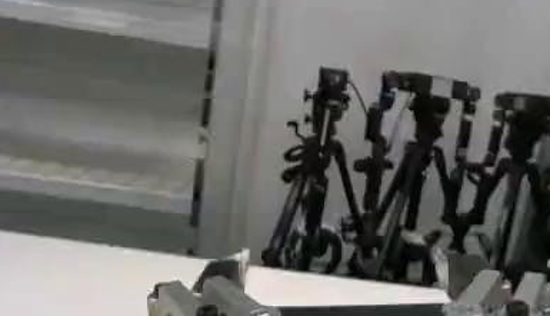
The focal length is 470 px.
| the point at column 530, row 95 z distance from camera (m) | 1.13 |
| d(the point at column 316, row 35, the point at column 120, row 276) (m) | 1.17 |
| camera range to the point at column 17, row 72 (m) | 1.44 |
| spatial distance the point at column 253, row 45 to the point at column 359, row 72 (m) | 0.36 |
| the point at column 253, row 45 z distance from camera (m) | 1.49 |
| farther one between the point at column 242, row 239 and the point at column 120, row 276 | point at column 242, row 239 |
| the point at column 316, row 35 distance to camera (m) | 1.54 |
